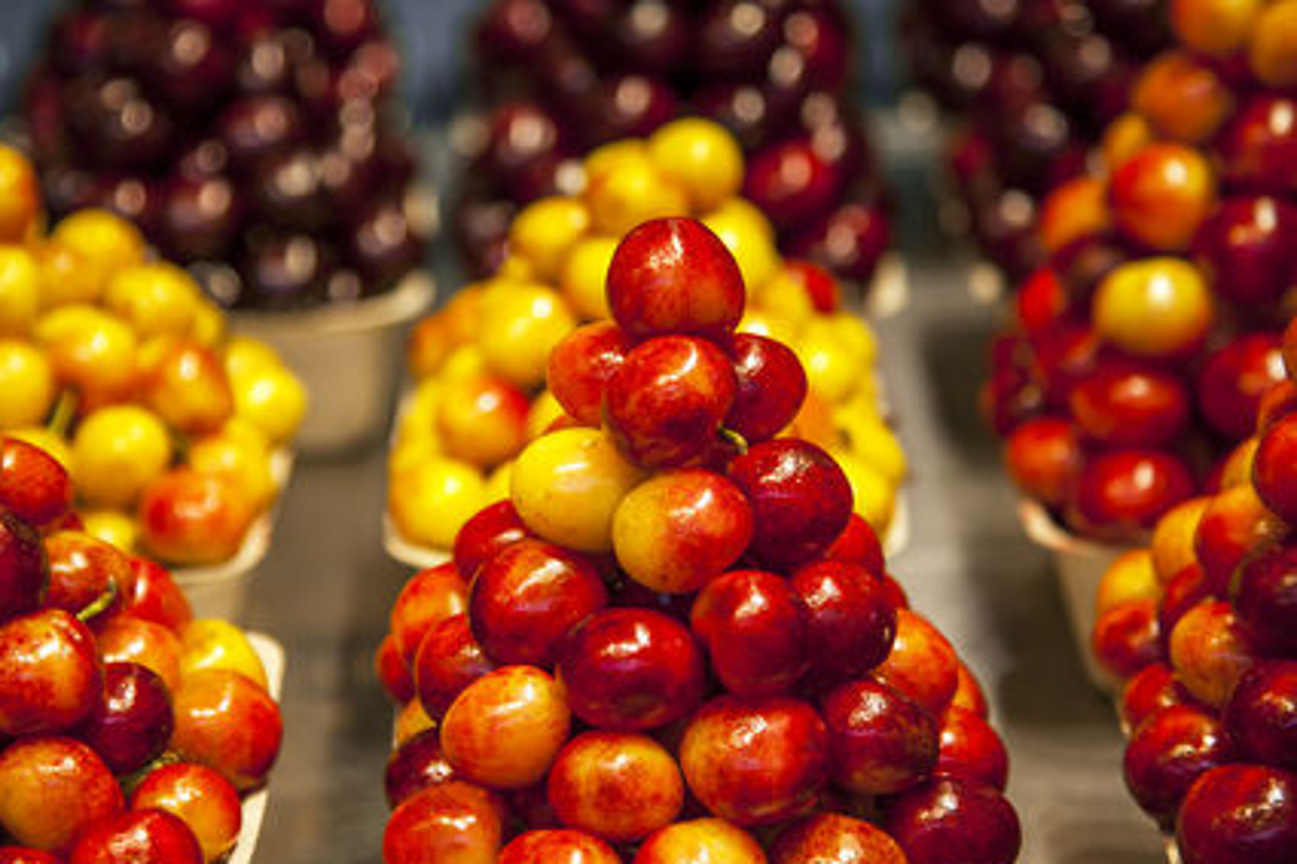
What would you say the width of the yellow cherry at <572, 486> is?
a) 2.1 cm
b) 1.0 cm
a) 2.1 cm
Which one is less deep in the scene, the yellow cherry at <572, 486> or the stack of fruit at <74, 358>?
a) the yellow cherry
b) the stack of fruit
a) the yellow cherry
